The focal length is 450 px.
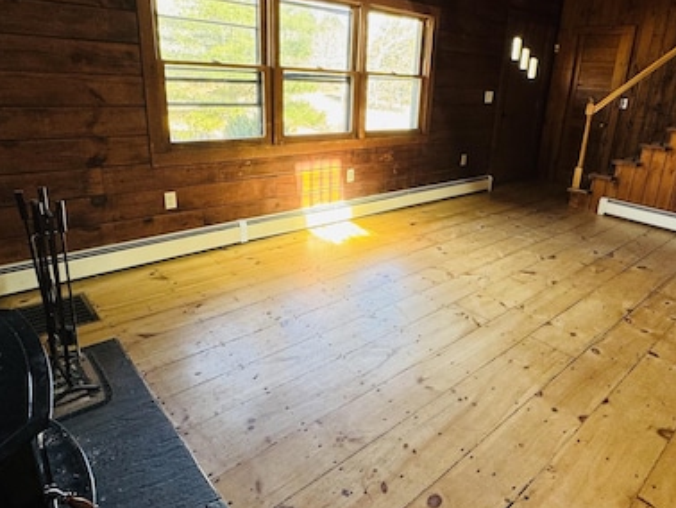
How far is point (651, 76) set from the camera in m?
4.55

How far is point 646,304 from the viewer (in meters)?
2.58

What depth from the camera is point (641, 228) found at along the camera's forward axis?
3.95 metres

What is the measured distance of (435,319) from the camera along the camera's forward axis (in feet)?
8.07

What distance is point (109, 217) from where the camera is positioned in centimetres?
297

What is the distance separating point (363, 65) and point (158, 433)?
3089mm

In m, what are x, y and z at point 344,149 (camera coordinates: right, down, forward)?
(0.08, -0.94, 3.86)

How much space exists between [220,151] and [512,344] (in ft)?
7.55

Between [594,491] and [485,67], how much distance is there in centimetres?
436

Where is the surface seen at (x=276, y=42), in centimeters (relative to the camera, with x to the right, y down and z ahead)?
(-42, -154, 317)

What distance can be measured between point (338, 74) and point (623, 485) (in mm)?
3270

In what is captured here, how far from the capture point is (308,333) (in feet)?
7.74

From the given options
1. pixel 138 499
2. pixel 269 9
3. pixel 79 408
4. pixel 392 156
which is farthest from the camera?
pixel 392 156

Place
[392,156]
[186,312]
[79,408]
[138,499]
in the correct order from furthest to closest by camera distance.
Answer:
[392,156], [186,312], [79,408], [138,499]

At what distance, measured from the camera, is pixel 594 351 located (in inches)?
84.8

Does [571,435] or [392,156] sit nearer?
[571,435]

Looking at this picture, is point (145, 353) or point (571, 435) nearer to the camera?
point (571, 435)

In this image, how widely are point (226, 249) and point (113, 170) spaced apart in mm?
902

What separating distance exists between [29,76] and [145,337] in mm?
1514

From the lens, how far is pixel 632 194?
4.10m

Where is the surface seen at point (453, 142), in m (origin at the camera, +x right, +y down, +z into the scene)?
(1.30, -1.26, 4.72)

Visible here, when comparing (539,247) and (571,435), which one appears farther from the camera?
(539,247)

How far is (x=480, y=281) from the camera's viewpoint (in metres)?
2.87
